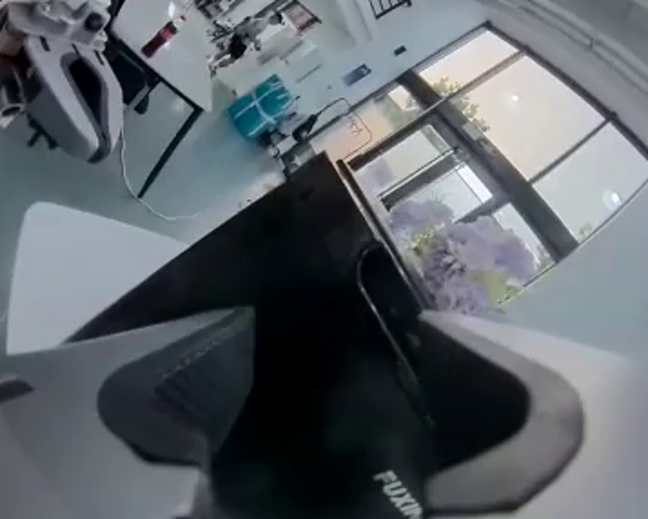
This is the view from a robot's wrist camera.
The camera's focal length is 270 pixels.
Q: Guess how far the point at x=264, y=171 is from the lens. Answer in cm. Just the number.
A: 343.7
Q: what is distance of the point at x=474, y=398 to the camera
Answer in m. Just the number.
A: 0.070
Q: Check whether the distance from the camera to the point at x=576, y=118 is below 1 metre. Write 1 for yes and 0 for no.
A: 0
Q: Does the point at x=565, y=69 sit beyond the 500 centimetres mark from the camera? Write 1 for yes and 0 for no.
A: 0
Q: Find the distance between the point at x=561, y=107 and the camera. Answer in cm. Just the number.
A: 253.3
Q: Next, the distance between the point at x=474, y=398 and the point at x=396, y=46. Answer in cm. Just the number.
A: 496.7
